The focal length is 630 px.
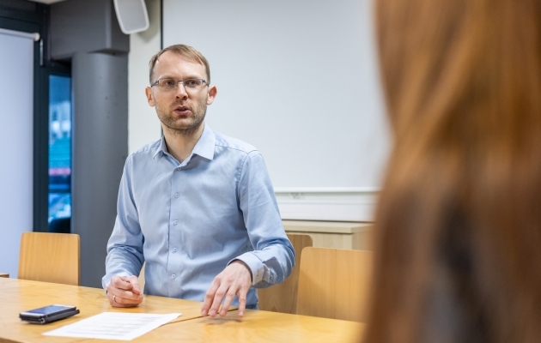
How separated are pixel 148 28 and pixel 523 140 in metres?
5.00

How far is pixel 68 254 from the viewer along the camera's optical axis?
293 centimetres

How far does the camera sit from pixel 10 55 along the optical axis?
5258 millimetres

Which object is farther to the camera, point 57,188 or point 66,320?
point 57,188

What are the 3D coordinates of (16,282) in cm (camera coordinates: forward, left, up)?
(270, 108, -48)

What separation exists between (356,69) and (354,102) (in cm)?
21

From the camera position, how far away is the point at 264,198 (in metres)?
2.34

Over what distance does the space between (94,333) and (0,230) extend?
12.8ft

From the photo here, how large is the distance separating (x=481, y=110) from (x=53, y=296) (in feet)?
7.18

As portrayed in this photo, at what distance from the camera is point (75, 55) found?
206 inches

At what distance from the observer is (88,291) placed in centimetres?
239

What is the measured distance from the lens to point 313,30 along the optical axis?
4.18 m

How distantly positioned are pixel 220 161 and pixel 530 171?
209 cm

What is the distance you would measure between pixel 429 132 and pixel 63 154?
5632 mm

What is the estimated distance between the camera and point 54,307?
1926mm

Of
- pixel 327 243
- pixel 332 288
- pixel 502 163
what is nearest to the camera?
pixel 502 163

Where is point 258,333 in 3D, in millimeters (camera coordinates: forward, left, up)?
(1660, 30, -428)

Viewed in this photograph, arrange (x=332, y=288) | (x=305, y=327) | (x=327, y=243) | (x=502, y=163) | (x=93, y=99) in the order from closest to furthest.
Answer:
(x=502, y=163), (x=305, y=327), (x=332, y=288), (x=327, y=243), (x=93, y=99)

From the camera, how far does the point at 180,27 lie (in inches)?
196

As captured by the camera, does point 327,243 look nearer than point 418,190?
No

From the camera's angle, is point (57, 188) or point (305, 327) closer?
point (305, 327)

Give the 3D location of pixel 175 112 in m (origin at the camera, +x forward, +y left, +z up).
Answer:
(2.48, 0.37, 0.23)

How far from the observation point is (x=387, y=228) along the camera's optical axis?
402 millimetres
